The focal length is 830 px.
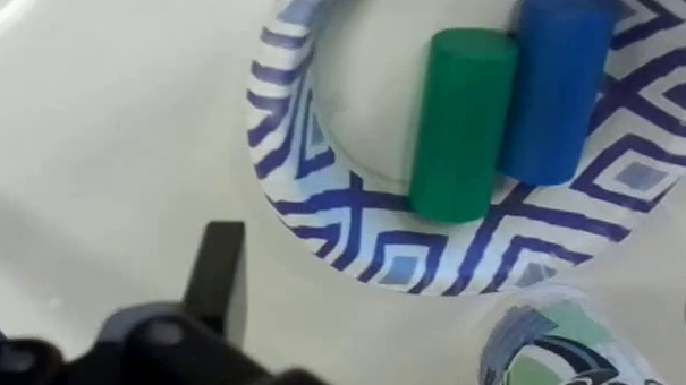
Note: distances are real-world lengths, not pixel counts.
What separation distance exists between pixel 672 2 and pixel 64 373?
0.721 feet

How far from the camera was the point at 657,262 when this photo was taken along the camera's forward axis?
35.7 cm

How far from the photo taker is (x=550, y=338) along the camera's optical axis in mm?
324

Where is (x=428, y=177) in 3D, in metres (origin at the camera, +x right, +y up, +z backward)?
(0.029, 0.005, -0.283)

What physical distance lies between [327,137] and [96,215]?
0.085 metres

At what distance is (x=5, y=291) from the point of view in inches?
11.69

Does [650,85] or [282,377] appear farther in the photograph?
[650,85]

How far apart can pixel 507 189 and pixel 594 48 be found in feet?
0.224

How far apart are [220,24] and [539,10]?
10.0 centimetres

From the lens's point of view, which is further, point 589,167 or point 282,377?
point 589,167

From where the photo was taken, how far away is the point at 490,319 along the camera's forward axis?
1.155 ft

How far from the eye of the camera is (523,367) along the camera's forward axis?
317 mm

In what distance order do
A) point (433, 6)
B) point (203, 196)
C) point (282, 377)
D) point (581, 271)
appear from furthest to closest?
point (581, 271) > point (203, 196) > point (433, 6) > point (282, 377)

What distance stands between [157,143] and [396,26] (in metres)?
0.088

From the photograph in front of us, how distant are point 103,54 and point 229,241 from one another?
0.444 feet

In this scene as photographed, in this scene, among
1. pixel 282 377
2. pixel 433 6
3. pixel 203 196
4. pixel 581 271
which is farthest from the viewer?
pixel 581 271

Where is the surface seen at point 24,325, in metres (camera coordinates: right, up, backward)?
(-0.119, -0.050, -0.306)

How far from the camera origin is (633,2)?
0.271 metres

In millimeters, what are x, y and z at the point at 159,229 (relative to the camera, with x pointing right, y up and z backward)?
(-66, -13, -295)

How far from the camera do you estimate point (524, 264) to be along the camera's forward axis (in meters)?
0.300

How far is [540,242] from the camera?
0.303 m

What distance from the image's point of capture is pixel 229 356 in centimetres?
11.0

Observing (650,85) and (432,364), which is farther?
(432,364)
